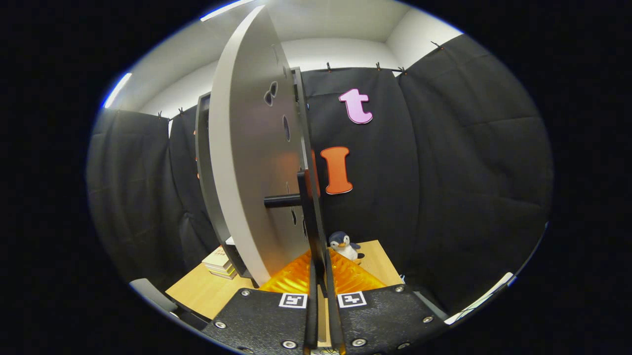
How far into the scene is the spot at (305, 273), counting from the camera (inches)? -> Close to 4.0 inches.
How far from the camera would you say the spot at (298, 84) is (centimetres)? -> About 34.5 centimetres from the camera.
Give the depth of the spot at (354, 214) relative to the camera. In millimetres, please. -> Roughly 874 millimetres from the viewpoint.
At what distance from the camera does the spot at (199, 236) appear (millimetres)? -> 887 millimetres.
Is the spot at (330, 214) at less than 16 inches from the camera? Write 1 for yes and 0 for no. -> 0
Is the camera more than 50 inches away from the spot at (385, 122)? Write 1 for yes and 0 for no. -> 0
